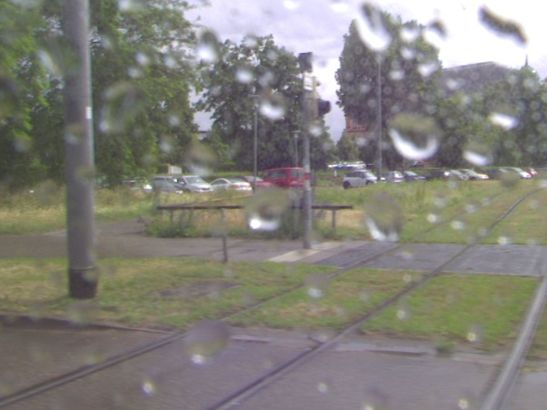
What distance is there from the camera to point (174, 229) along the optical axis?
53.9 feet

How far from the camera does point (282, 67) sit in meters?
73.0

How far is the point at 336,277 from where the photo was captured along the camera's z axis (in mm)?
9971

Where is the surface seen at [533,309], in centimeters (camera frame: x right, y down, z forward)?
(294, 114, 736)

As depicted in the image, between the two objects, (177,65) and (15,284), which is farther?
(177,65)

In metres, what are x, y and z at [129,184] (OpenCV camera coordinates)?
(-6.25, -0.88, 29.59)

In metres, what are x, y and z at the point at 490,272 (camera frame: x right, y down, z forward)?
(3.25, 0.97, 9.74)

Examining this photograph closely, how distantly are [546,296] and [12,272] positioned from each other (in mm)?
7677

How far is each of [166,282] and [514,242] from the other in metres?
7.94

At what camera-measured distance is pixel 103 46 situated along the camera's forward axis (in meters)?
29.0

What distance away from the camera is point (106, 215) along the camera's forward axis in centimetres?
2087

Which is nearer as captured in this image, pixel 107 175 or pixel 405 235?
pixel 405 235

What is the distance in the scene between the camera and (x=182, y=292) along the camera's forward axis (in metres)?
8.71

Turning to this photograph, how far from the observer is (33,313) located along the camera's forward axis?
7.39 meters

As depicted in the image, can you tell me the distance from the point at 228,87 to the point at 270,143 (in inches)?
288

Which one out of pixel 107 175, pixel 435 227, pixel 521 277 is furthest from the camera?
pixel 107 175

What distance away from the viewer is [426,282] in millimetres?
9166

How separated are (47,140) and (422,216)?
16.4 meters

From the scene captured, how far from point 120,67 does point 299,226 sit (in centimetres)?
1400

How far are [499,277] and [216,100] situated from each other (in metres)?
66.5

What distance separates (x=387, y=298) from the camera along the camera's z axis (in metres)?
8.31

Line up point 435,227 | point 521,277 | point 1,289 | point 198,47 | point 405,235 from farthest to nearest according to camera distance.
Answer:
point 198,47 > point 435,227 > point 405,235 > point 521,277 > point 1,289

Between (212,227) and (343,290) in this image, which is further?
(212,227)
